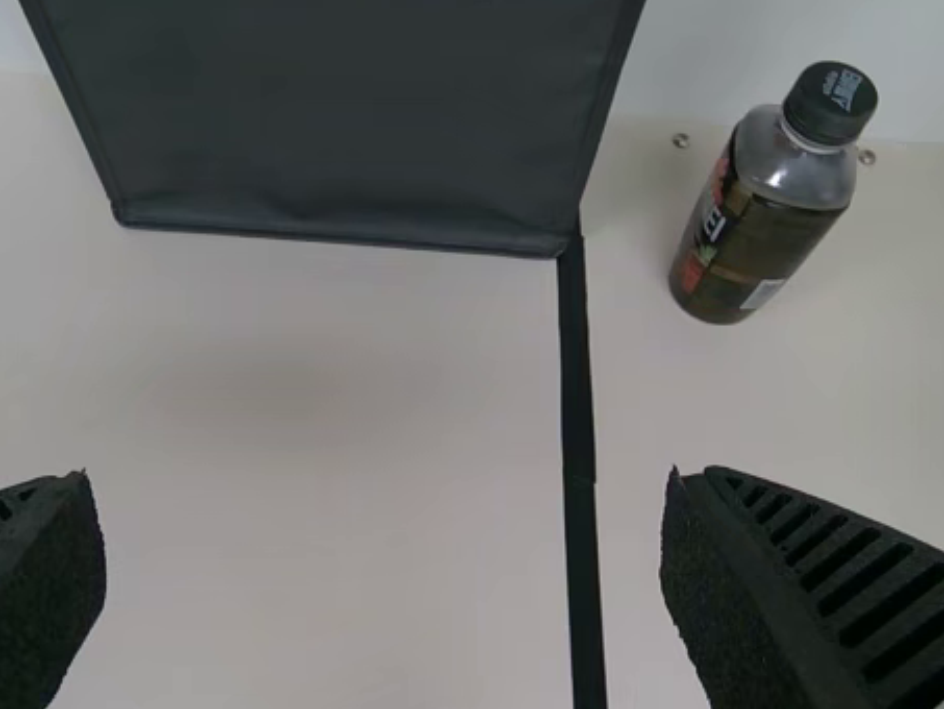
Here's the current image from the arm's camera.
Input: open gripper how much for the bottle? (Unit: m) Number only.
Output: 0.070
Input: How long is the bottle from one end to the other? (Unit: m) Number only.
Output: 0.165
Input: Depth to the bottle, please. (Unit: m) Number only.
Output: 0.431
